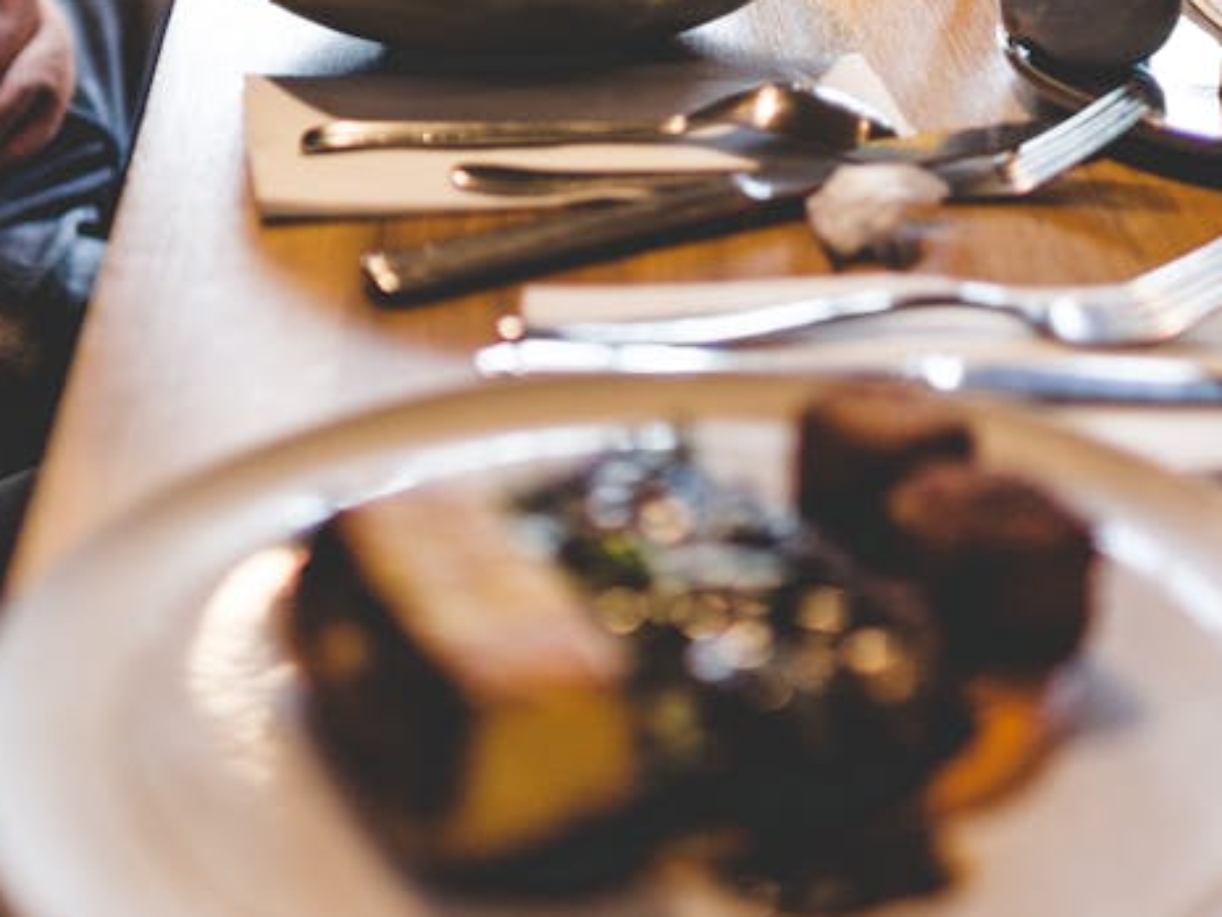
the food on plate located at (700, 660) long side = 16.0 cm.
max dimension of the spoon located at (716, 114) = 17.0 cm.
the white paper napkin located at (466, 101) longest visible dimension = 19.1 cm.
